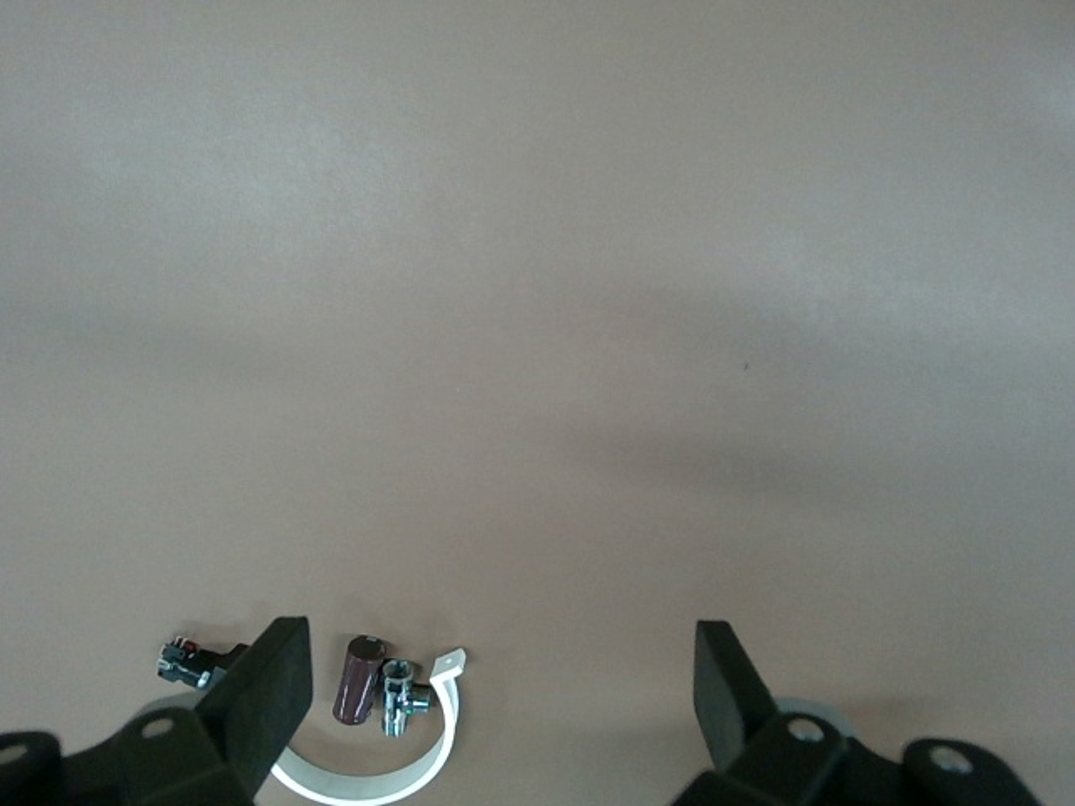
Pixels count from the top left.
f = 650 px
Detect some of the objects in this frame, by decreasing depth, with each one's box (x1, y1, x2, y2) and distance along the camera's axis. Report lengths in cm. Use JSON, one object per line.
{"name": "silver metal fitting", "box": [381, 658, 433, 737], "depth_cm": 50.2}
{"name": "black metal connector", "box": [156, 636, 249, 690], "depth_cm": 49.4}
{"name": "dark brown cylinder", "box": [333, 635, 386, 725], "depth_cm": 49.2}

